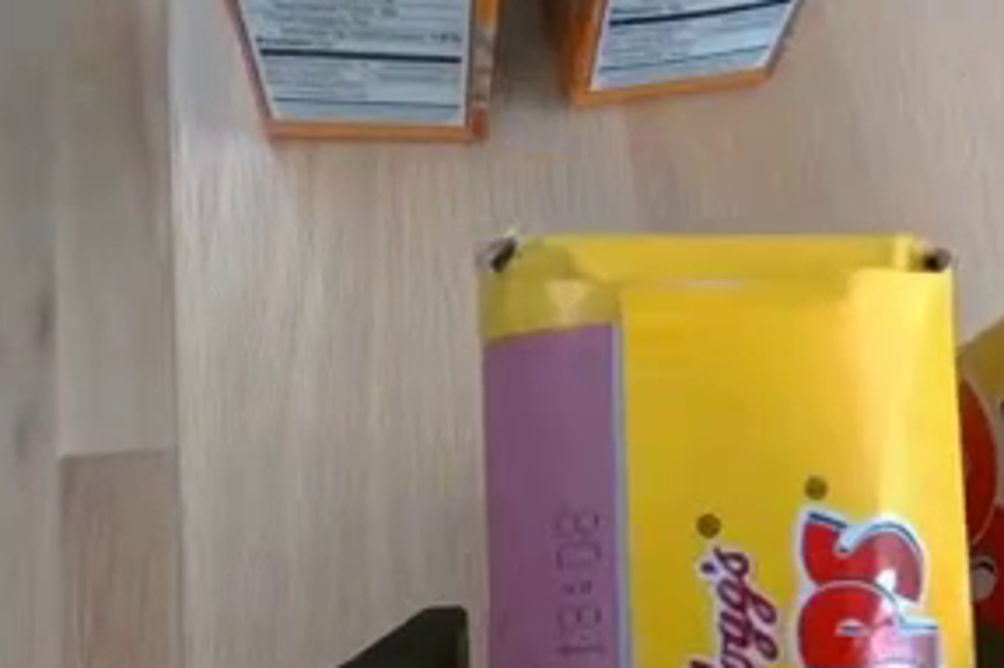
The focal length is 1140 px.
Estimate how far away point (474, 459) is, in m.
0.21
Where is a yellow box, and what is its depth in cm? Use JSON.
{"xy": [767, 666], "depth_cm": 8.5}
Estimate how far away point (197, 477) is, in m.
0.21
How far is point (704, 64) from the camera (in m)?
0.22
